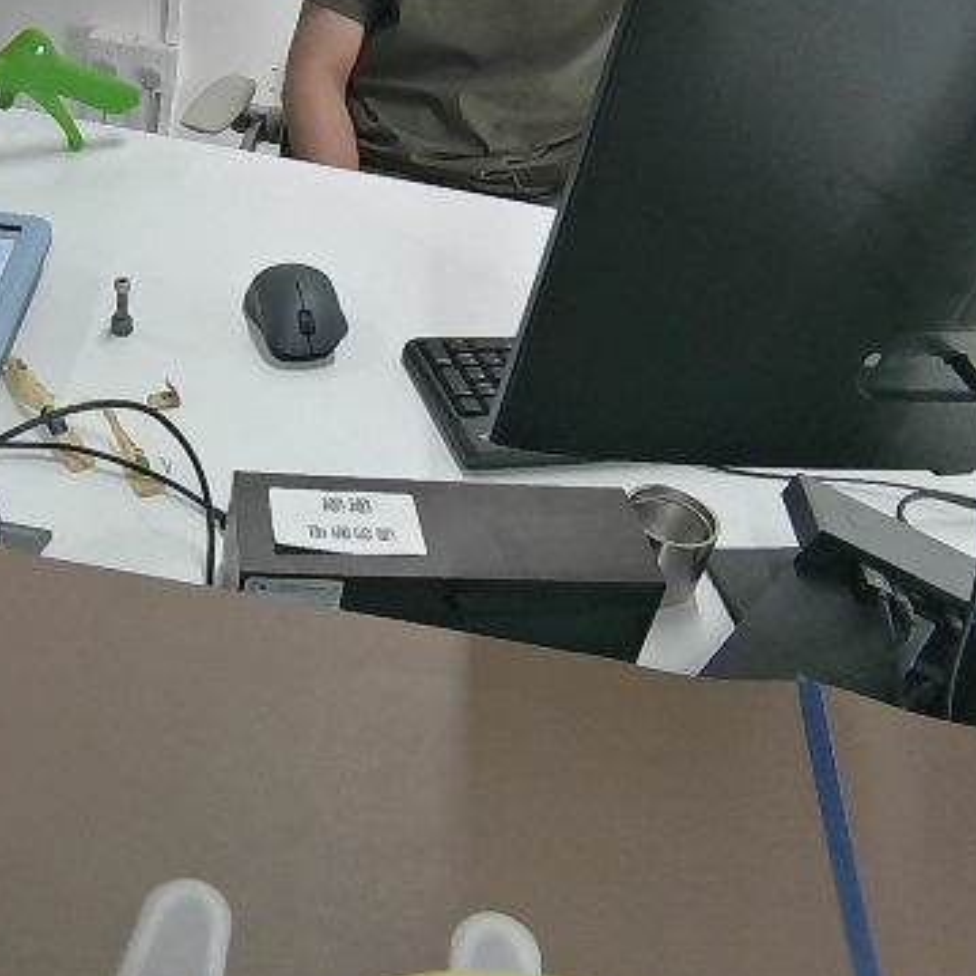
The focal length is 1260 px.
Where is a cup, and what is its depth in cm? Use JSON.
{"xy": [681, 526], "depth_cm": 75.0}
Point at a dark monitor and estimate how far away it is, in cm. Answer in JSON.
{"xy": [922, 36], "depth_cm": 50.5}
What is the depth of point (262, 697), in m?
0.51
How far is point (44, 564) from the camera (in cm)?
55.0
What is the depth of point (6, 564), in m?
0.55
